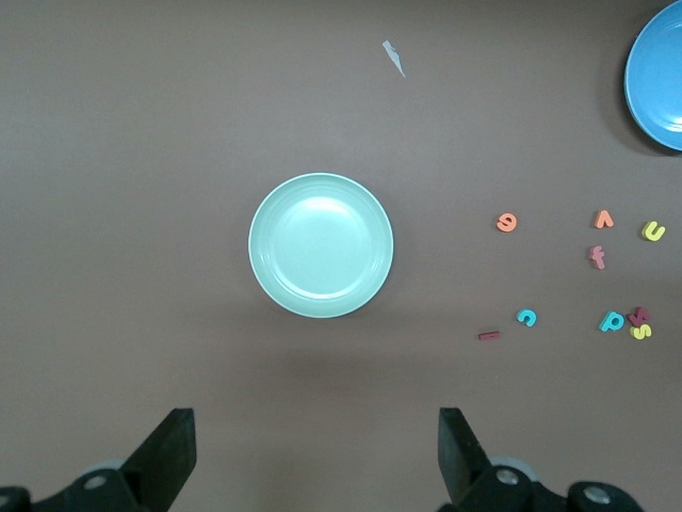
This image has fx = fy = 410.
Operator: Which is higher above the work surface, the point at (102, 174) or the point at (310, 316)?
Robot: the point at (310, 316)
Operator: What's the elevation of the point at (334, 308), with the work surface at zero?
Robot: 0.018 metres
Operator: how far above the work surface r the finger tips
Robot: 0.429 metres
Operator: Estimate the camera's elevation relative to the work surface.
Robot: 0.585 metres
